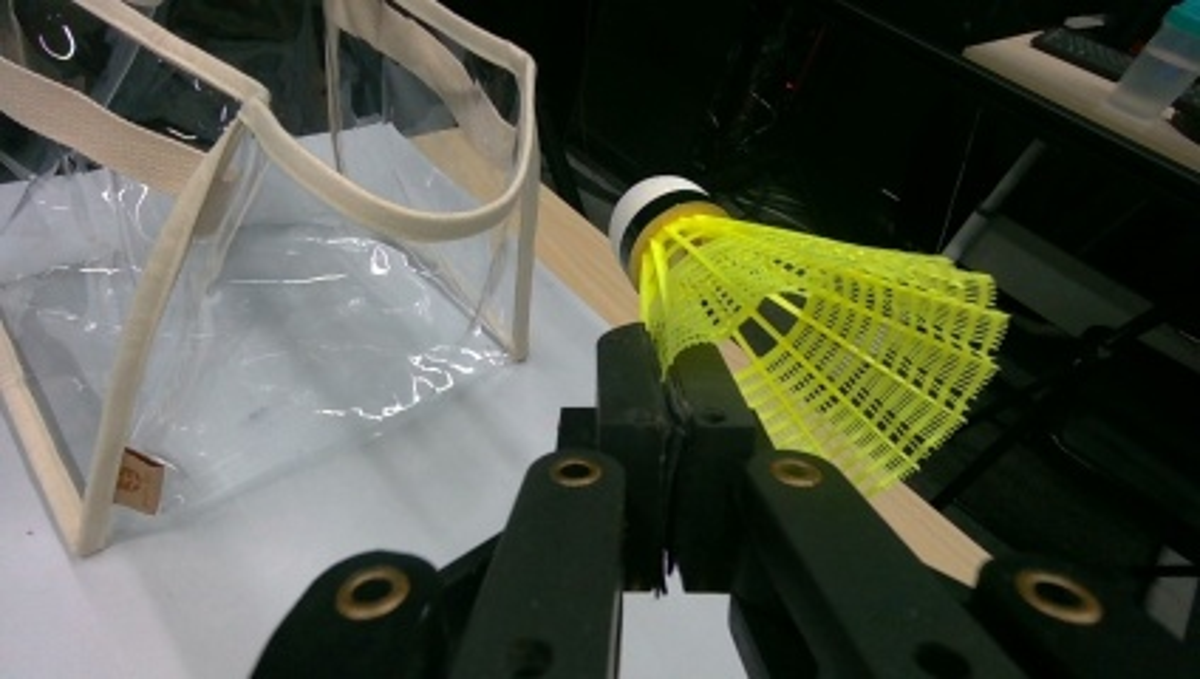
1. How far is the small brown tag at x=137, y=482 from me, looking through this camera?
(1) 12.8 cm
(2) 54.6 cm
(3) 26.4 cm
(3)
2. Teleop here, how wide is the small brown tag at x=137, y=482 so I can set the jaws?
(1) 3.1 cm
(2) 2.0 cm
(2)
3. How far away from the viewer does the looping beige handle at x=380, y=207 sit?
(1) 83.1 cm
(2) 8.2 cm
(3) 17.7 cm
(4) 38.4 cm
(3)
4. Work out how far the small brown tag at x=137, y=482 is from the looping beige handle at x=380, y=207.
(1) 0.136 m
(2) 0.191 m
(2)
